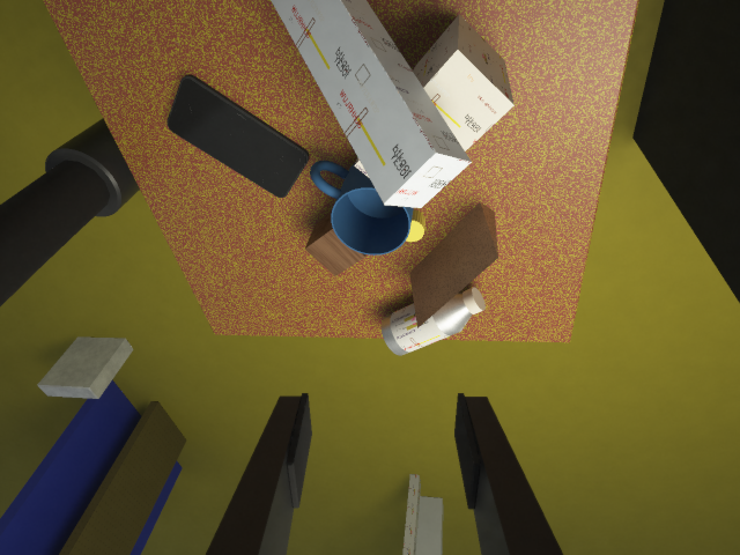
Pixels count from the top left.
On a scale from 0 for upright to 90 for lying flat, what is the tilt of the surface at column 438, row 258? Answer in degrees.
14 degrees

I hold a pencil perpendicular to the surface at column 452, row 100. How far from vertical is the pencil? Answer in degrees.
0 degrees

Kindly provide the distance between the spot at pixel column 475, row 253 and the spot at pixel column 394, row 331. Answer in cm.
16.1 centimeters

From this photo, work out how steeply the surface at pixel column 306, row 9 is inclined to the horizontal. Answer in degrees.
45 degrees

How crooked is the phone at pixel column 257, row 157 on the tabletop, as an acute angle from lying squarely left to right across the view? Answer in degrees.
33 degrees

